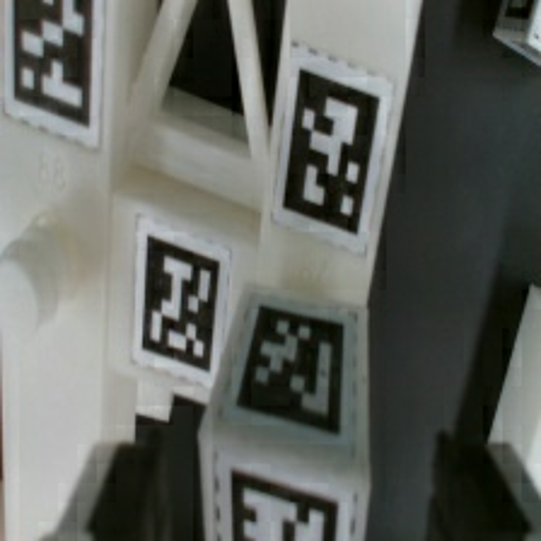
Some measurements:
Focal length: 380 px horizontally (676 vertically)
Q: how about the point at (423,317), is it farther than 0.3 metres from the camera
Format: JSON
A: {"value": false}
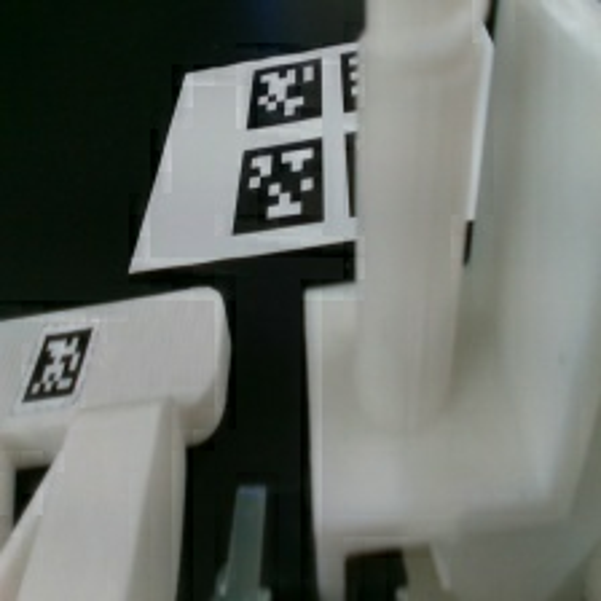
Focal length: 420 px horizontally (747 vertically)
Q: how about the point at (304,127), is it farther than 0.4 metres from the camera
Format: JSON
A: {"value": false}
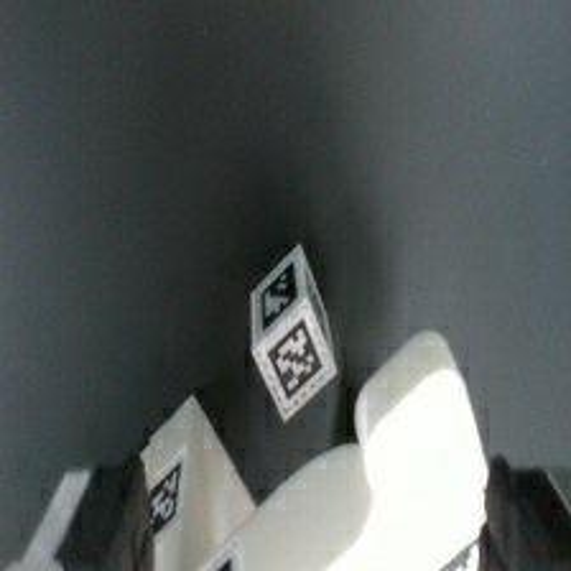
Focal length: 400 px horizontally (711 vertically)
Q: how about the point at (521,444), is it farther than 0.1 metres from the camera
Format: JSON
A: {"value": true}
